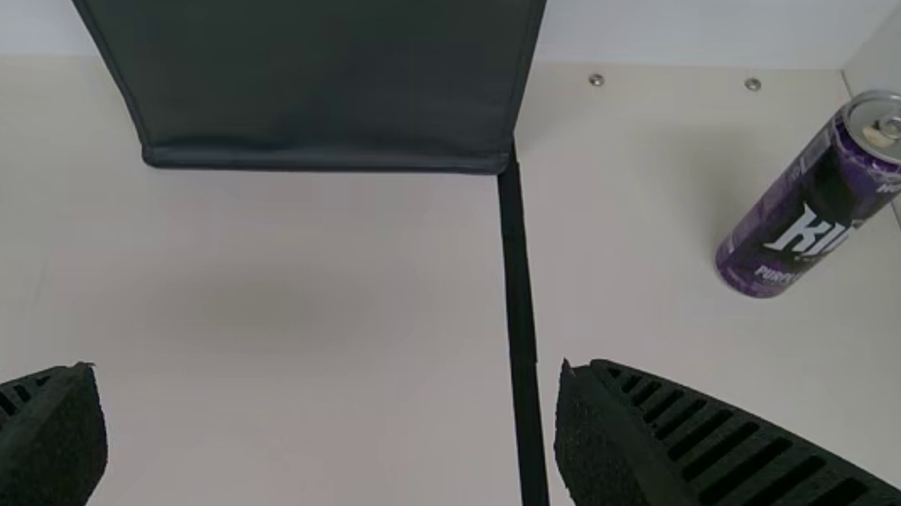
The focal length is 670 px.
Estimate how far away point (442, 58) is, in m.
0.442
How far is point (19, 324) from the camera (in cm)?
47.5
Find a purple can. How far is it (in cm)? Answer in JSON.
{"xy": [857, 162], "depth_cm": 36.8}
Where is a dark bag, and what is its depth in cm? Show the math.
Position in the image: (258, 51)
Edges: (102, 53), (532, 53)
Size in the image = 532 − 102 = 430 px
Real size ≈ 28.8 cm
Depth = focal length × real size ÷ size in the image = 670 × 28.8 ÷ 430 = 44.9 cm
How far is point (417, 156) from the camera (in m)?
0.532
